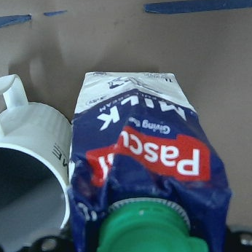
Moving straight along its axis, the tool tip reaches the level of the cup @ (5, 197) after 97 millimetres.
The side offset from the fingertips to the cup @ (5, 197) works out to 98 millimetres left.
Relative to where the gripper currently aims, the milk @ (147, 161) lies 1 millimetre right and 33 millimetres up.
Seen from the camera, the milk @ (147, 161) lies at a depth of 131 millimetres.
